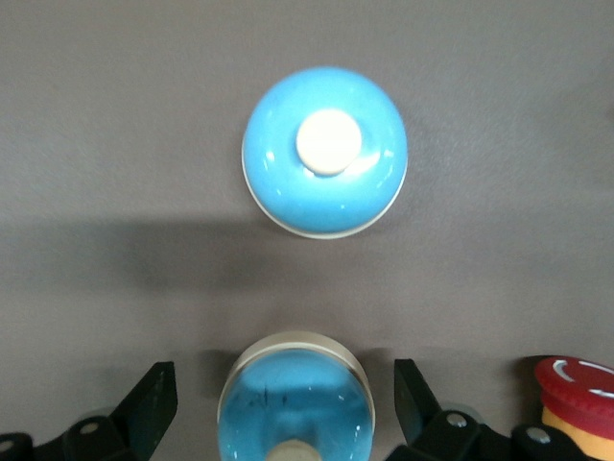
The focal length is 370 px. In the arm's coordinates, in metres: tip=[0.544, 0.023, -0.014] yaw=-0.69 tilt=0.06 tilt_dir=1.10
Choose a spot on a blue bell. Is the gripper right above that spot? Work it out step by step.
Blue bell: pixel (295, 398)
Going straight down, the gripper lands at: (284, 367)
Error right in the picture ≈ 0.007 m
Error up in the picture ≈ 0.007 m (as if seen from straight overhead; perspective puts the point's pixel below the landing spot)
Picture right, in the arm's axes = (cos(yaw), sin(yaw)) = (cos(-0.69), sin(-0.69)) = (0.771, -0.637)
Picture up, in the arm's axes = (-sin(yaw), cos(yaw)) = (0.637, 0.771)
Move = error right · picture right + error up · picture up = 0.007 · (0.771, -0.637) + 0.007 · (0.637, 0.771) = (0.010, 0.001) m
Goal = tip + move = (0.544, 0.023) + (0.010, 0.001) = (0.554, 0.024) m
Length of the move = √(0.010² + 0.001²) = 0.010 m
Lined up (within 0.02 m)? 0.010 < 0.02, so yes
